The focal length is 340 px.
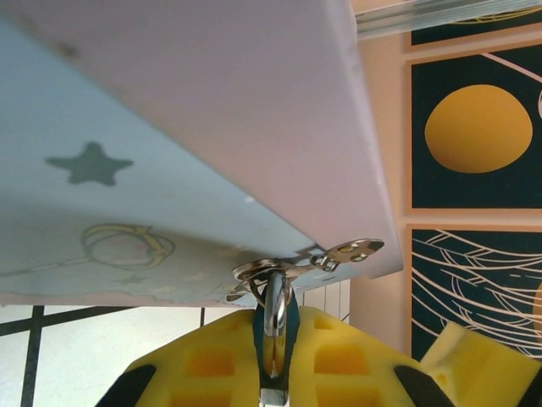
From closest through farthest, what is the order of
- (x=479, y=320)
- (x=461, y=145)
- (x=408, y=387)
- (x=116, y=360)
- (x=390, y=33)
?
(x=408, y=387) < (x=116, y=360) < (x=479, y=320) < (x=461, y=145) < (x=390, y=33)

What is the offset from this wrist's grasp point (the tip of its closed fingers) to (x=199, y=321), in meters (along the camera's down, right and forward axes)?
(0.036, -0.043, 0.107)

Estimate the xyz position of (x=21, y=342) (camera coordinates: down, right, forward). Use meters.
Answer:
(0.045, -0.082, 0.110)

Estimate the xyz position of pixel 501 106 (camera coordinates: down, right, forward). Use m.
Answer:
(-0.188, 0.443, 0.632)

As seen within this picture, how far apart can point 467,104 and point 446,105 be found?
3.6 cm

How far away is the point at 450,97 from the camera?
0.67 metres

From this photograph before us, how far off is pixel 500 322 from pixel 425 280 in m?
0.14

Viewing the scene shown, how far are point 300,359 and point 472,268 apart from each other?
0.67 m

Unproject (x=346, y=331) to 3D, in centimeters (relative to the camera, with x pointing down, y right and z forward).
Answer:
(2.9, 1.8, 7.7)

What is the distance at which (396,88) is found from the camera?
71.3cm

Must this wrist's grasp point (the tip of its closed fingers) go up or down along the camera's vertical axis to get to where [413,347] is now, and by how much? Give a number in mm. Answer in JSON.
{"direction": "down", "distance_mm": 239}

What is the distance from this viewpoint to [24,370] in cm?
11.1

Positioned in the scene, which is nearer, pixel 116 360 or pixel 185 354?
pixel 185 354

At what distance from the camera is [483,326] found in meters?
0.60

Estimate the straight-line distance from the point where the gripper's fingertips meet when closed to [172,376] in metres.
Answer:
0.04

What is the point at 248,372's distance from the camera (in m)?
0.06

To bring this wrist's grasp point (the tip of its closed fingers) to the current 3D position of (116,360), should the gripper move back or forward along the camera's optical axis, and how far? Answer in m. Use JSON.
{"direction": "forward", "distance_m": 0.051}

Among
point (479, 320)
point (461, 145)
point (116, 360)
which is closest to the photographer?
point (116, 360)

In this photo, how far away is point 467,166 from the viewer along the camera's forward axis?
64.3 centimetres

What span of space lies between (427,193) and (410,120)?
157mm

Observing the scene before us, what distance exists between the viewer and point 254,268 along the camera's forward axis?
8.5 cm

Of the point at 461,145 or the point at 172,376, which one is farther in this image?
the point at 461,145

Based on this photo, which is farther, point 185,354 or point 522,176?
point 522,176

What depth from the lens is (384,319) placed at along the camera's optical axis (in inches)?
26.13

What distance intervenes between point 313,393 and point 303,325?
0.99 inches

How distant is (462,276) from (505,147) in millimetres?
254

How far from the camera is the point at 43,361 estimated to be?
116 mm
